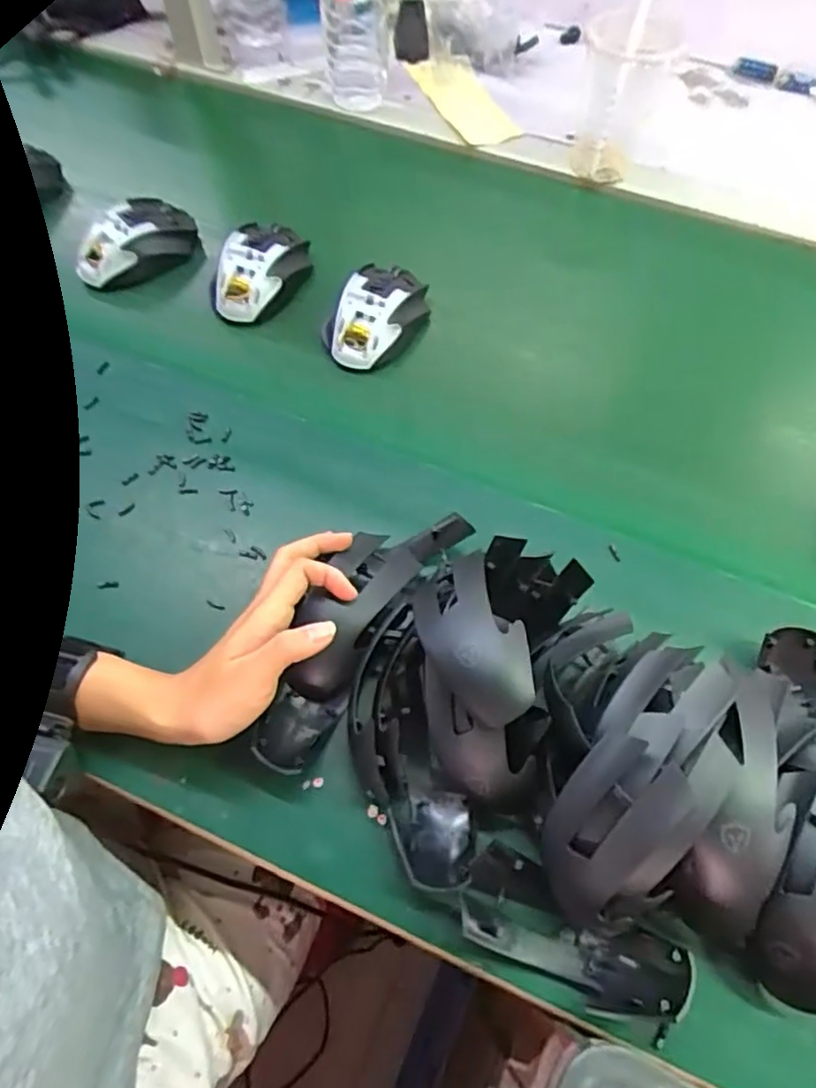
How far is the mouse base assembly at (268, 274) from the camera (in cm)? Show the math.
Edges: (256, 222), (256, 325)
Physical size ≈ 9.5 cm
Apparent size = 325 - 222 = 103 px
Focal length ≈ 640 px
Depth = focal length × physical size / apparent size = 640 × 9.5 / 103 = 59.0 cm
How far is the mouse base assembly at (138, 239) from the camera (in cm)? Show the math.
Edges: (75, 272), (193, 218)
Physical size ≈ 12.3 cm
Apparent size = √((193 - 75)² + (272 - 218)²) = 130 px
Depth = focal length × physical size / apparent size = 640 × 12.3 / 130 = 60.6 cm
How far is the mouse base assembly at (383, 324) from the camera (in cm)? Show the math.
Edges: (371, 264), (371, 371)
Physical size ≈ 9.6 cm
Apparent size = 371 - 264 = 107 px
Depth = focal length × physical size / apparent size = 640 × 9.6 / 107 = 57.4 cm
